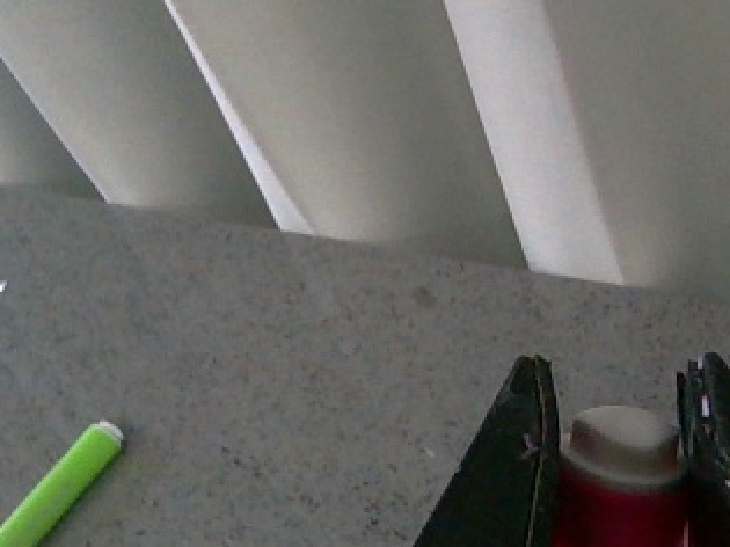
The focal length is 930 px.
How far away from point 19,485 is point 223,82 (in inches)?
7.75

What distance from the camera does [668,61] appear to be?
0.327 m

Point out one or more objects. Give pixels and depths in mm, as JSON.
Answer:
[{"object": "pink pen", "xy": [619, 538], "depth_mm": 89}]

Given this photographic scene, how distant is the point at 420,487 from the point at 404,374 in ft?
0.196

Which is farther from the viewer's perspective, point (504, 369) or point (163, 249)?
point (163, 249)

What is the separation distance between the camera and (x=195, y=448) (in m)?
0.415

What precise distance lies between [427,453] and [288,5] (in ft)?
0.644

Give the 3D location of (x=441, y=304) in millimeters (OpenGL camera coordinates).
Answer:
(36, -14, -425)

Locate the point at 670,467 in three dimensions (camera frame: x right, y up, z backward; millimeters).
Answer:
(28, -18, -84)

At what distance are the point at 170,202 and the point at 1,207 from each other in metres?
0.134

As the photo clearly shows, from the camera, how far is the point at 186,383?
1.469ft

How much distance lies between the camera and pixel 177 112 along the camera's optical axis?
1.724 feet

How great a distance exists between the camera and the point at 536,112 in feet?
1.085

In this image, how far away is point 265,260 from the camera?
1.631 feet

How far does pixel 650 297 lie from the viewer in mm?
381

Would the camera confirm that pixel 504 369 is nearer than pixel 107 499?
Yes

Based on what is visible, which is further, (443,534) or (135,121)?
(135,121)

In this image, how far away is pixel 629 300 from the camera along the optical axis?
0.384 meters
